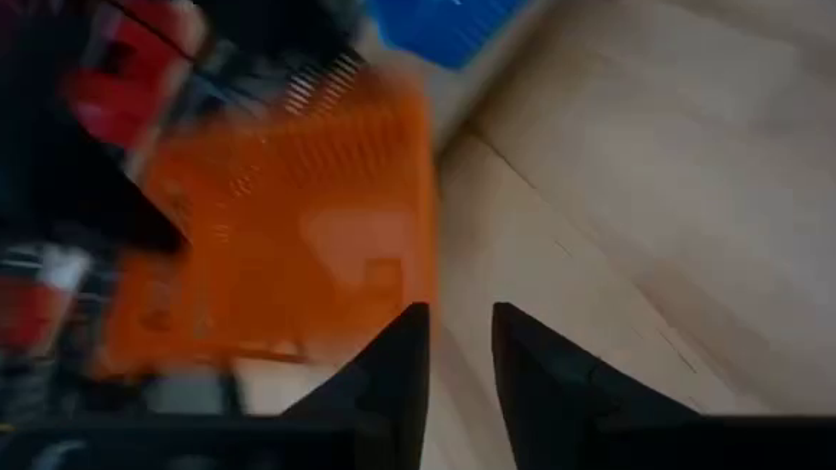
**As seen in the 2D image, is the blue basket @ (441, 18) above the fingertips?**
Yes.

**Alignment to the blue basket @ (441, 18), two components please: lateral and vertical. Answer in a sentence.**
The sideways and vertical offset from the gripper's axis to the blue basket @ (441, 18) is 2 mm left and 90 mm up.

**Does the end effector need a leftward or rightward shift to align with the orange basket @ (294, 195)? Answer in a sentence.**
To center on the orange basket @ (294, 195), the arm must translate left.

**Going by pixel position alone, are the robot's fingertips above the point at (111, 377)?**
Yes.

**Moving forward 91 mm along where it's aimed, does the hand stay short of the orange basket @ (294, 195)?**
yes

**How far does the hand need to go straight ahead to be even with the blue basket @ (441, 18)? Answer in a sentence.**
Along the gripper's pointing direction, the blue basket @ (441, 18) lies ahead of the fingertips by 231 mm.

